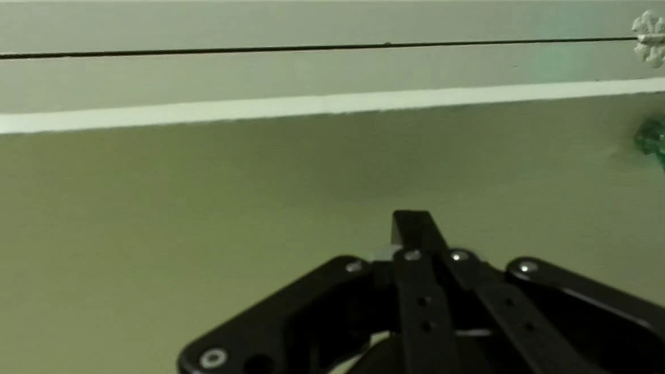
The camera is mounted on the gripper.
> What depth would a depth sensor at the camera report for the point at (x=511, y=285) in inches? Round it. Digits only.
4
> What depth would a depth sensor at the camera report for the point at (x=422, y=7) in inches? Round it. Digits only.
16
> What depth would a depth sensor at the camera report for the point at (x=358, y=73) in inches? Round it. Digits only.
16
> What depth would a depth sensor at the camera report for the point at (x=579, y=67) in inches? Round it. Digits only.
18
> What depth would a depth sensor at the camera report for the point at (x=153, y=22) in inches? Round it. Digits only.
14
